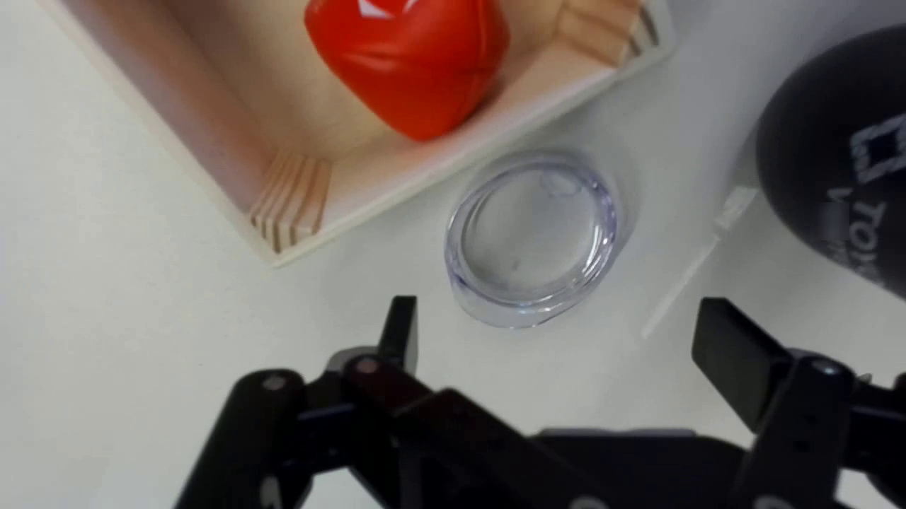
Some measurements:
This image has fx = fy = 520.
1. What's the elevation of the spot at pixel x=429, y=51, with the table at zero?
Around 5.6 centimeters.
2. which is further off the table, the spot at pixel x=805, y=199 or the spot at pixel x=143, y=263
The spot at pixel x=805, y=199.
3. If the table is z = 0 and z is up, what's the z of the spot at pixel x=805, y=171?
Around 4.6 centimeters.
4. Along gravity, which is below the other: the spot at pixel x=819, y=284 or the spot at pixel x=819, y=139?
The spot at pixel x=819, y=284.
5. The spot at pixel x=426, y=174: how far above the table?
Around 6.2 centimeters.
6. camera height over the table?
Around 20.2 centimeters.
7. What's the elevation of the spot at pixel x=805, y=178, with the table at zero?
Around 4.7 centimeters.
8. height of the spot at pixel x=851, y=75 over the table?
Around 4.0 centimeters.
